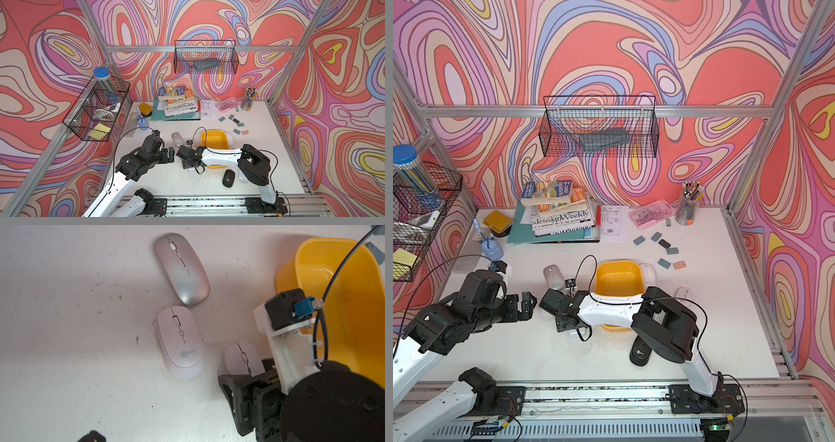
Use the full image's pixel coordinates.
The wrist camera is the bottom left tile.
Which is nearer in depth, the yellow storage box at x=355, y=310 or the silver mouse at x=180, y=268? -> the silver mouse
Planning a pinch grasp on the silver mouse at x=180, y=268: how wide is it? -> 5.8 cm
check: width of the white logo mouse at x=180, y=340 < 10 cm? (yes/no) -> yes
Give an estimate of the overall length of the silver mouse at x=180, y=268. -> 11.2 cm
Please estimate how far the white logo mouse at x=180, y=340 lies from the yellow storage box at x=355, y=310. -> 33.3 cm
Can you tell how far the white logo mouse at x=180, y=340 is from the camera? -> 26.4 cm
